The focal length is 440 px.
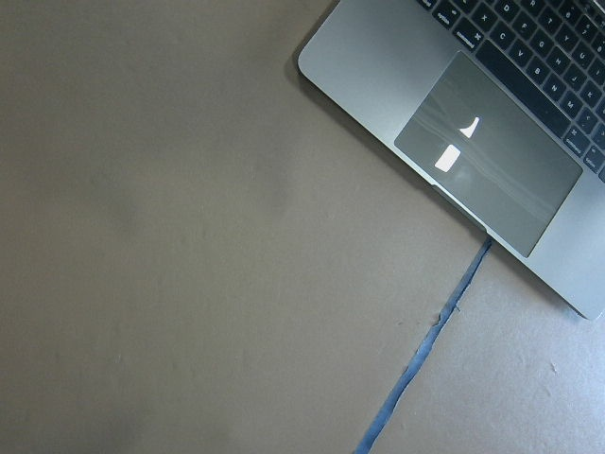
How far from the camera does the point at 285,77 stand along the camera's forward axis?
287 mm

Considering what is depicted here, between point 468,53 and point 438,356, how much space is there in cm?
21.9

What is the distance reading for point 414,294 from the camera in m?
0.314

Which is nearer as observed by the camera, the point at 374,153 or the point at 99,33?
the point at 99,33

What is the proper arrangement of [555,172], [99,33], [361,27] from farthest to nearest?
1. [555,172]
2. [361,27]
3. [99,33]

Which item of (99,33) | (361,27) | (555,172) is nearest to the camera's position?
(99,33)

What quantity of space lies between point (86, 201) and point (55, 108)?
57mm

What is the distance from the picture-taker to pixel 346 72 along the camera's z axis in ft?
0.967

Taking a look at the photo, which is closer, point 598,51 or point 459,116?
point 459,116

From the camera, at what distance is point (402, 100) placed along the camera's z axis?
0.999 ft

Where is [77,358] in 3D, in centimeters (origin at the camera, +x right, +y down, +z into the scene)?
(-13.4, 7.7, 26.2)

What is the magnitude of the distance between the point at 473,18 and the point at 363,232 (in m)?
0.174

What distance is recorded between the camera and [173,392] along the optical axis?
0.276 m

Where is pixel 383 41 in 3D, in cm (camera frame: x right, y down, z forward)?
(5.5, -12.9, 30.0)

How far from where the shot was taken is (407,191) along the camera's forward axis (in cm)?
31.0

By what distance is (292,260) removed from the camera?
292mm

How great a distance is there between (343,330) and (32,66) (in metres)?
0.251

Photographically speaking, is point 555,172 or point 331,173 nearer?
point 331,173

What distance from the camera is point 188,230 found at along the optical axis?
275 millimetres

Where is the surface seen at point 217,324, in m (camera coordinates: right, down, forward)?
(-0.054, 0.061, 0.281)

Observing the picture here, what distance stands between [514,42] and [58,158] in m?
0.323

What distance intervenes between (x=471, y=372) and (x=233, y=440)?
178mm

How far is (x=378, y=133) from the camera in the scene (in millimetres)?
301
